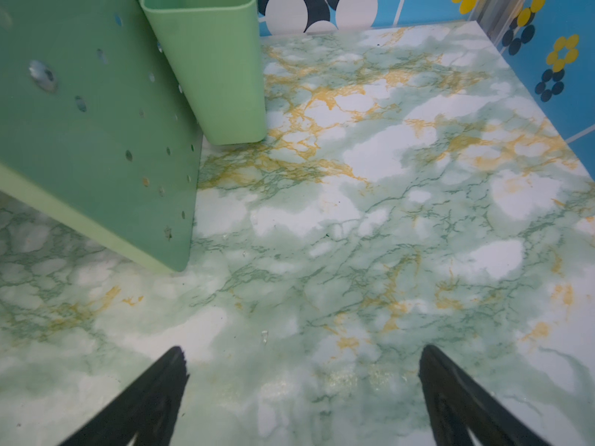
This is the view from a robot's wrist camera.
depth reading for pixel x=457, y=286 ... 7 inches
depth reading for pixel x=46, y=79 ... 3 inches
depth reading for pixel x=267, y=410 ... 6 inches
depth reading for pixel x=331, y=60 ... 11 inches
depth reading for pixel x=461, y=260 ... 7 inches
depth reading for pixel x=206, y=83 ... 6 inches
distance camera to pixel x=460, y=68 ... 10 inches
